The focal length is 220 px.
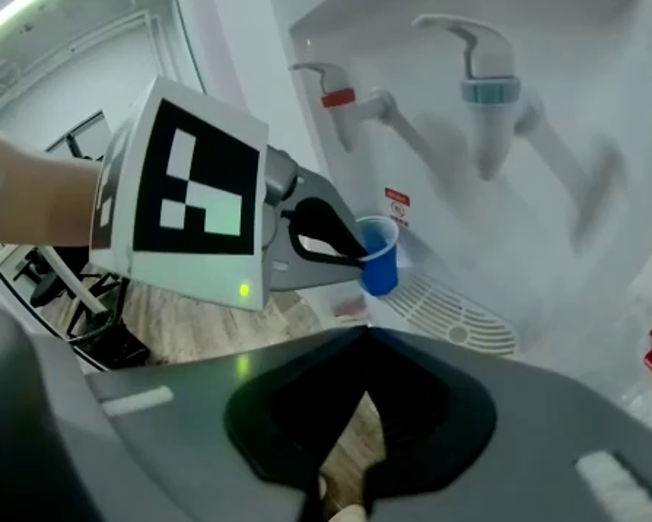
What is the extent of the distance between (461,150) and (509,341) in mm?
193

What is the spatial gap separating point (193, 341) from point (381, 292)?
106.8cm

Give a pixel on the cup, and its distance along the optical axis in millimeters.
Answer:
[379, 255], 209 millimeters

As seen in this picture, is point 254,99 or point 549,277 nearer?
point 549,277

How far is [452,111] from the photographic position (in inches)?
4.28

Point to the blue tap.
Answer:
(487, 95)

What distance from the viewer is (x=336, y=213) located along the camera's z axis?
18.4cm

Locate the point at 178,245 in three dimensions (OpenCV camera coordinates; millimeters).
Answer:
(-54, -4, 76)

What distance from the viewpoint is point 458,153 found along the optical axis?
0.127m

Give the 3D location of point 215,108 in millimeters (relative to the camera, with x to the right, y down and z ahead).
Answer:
(-51, -62, 79)

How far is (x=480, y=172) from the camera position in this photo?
0.083m

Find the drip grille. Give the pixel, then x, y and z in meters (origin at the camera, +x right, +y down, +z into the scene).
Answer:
[460,317], at (0.143, 0.067, 0.215)

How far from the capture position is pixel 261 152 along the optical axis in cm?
9.9

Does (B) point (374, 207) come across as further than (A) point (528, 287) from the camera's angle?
Yes

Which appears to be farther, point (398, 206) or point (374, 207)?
point (374, 207)

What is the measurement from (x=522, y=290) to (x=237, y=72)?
75.0 cm

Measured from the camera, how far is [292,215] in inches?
6.06

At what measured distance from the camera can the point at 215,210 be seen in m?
0.085

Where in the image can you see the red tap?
(340, 98)

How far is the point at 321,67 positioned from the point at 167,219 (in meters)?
0.132

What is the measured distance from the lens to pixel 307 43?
0.140 metres
